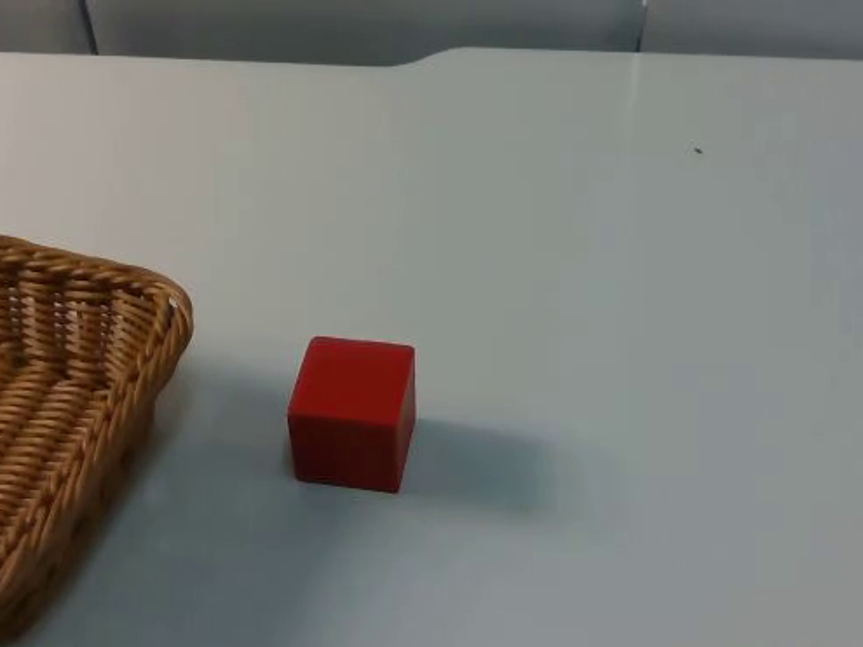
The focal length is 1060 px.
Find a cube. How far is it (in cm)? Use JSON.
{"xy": [349, 412], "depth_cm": 46.0}
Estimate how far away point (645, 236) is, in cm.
61.4
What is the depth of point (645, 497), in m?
0.491
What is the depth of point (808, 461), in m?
0.503
